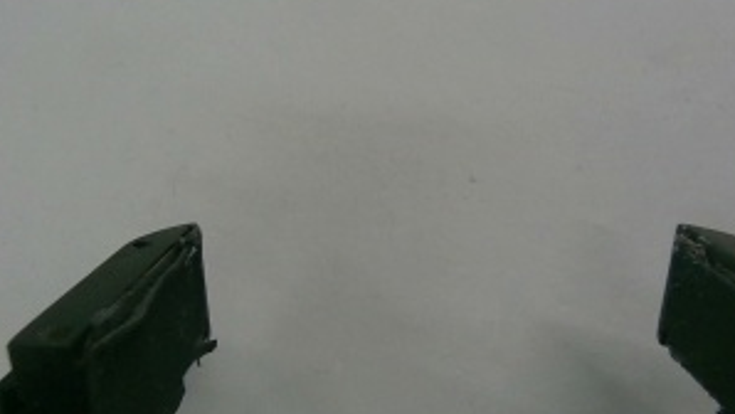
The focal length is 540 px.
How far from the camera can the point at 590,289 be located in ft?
0.411

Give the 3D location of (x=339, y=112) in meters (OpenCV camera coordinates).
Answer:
(-0.008, -0.027, 0.156)

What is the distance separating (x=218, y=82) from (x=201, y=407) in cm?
9.5

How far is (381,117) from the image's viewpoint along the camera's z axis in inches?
6.10

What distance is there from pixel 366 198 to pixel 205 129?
0.051m

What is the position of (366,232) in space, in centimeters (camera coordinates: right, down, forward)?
(0.0, 0.7, 13.5)

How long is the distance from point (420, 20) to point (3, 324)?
0.144 meters

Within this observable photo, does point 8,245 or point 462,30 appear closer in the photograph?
point 8,245

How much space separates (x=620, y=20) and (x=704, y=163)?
6.0 cm

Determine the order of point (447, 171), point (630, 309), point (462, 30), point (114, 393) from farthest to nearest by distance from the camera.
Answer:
point (462, 30)
point (447, 171)
point (630, 309)
point (114, 393)

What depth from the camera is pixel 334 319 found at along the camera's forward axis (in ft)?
0.403

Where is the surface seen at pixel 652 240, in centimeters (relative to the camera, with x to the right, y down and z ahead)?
(7.2, 0.8, 13.2)

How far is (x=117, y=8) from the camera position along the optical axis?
183 mm

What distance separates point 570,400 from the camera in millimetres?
112

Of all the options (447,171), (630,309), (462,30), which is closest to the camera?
(630,309)

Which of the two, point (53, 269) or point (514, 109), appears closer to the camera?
point (53, 269)

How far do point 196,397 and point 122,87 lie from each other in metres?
0.098

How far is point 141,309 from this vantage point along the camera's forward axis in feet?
0.237

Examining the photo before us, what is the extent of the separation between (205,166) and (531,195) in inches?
3.44

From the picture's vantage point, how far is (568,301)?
4.87 inches

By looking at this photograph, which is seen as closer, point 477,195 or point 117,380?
point 117,380

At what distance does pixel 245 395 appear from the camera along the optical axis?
0.374 ft

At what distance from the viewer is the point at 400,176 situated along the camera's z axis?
14.4 centimetres
